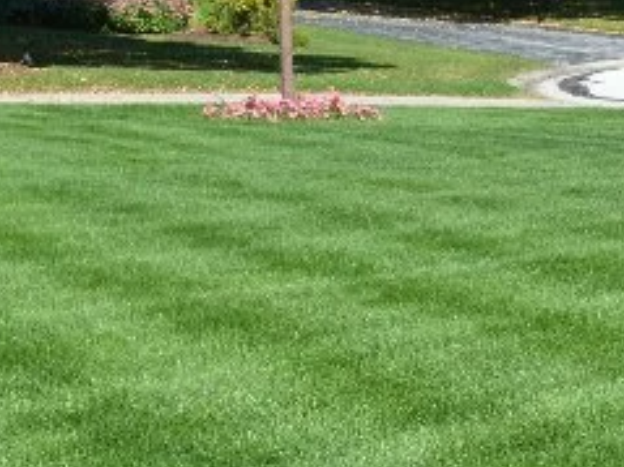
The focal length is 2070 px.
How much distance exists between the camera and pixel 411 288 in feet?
32.4

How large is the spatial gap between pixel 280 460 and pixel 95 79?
18980mm

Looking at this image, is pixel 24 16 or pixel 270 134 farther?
pixel 24 16

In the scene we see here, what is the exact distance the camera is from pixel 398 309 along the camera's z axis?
9351mm

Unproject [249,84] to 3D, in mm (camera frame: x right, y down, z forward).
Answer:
(-752, -1820, 25663)

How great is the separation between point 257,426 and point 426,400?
2.23 ft

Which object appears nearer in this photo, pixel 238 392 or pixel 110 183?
pixel 238 392

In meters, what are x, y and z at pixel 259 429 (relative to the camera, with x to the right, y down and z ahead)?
(-0.17, 0.68, 7.39)

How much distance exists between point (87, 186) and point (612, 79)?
53.9ft

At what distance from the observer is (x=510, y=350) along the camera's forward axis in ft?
27.9

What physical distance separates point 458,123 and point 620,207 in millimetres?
7146

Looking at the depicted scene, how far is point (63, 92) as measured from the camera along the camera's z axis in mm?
24216

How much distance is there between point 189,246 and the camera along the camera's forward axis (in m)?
11.2

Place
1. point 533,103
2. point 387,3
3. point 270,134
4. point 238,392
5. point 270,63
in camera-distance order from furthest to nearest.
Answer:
point 387,3
point 270,63
point 533,103
point 270,134
point 238,392

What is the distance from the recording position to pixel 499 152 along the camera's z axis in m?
16.3

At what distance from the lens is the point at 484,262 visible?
10549 mm

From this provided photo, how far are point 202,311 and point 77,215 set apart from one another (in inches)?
120

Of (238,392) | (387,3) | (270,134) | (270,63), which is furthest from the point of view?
(387,3)

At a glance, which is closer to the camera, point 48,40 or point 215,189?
point 215,189

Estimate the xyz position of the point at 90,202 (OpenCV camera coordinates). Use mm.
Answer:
(-1319, -195, 12869)

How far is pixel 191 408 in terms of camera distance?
7.69m

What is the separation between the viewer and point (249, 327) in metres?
9.03

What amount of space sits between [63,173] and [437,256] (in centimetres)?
428
